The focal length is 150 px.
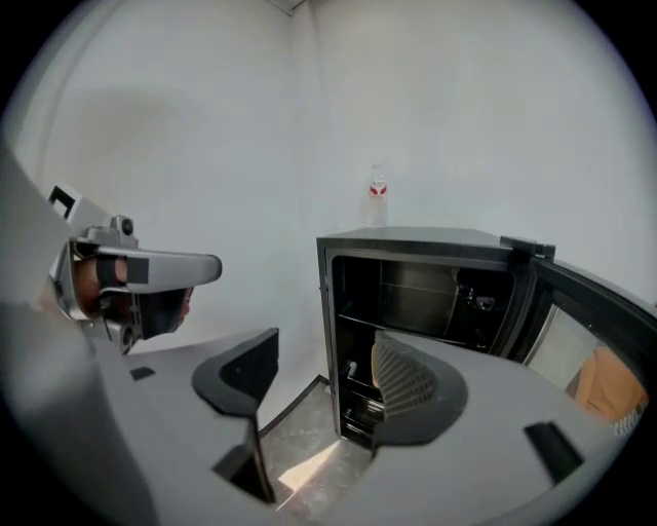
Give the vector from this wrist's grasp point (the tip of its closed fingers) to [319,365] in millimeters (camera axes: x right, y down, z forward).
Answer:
(-53, 677, 844)

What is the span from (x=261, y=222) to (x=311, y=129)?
502 mm

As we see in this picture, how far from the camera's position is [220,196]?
0.42 m

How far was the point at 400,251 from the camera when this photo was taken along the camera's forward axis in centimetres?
22.7

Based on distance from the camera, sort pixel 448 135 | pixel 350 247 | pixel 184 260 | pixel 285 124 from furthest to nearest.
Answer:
pixel 285 124
pixel 448 135
pixel 350 247
pixel 184 260

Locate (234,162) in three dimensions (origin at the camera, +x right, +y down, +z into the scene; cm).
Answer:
(-32.0, -33.0, 43.0)

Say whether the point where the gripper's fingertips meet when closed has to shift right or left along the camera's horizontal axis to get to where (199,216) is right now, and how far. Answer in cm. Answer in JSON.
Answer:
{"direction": "left", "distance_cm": 37.6}

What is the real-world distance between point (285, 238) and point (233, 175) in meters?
0.32

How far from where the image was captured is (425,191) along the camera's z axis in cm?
45.0

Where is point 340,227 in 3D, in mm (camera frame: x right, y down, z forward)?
(52, -141, 671)

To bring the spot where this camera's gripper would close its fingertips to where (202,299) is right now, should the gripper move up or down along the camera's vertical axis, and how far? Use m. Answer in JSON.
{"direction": "down", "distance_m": 0.072}

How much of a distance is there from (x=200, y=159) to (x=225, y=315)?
1.689 ft

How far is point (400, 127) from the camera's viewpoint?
16.61 inches

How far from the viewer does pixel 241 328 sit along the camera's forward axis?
0.52m

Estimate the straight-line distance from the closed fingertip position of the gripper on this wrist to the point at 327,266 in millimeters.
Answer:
210

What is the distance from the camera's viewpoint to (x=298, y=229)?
2.332ft

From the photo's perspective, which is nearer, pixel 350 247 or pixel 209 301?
pixel 350 247

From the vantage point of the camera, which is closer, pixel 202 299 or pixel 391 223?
pixel 202 299

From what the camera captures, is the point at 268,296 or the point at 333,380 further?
the point at 268,296

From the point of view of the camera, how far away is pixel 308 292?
0.80 meters

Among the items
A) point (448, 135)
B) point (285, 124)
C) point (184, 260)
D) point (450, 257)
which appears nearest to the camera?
point (184, 260)

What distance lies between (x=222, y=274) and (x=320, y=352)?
76.6 cm

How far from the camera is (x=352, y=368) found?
0.47 m

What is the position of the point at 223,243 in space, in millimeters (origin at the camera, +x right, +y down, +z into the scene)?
(-342, -51, 447)

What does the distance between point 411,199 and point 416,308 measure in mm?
399

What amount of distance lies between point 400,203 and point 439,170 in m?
0.18

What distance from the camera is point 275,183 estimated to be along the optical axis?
0.58 metres
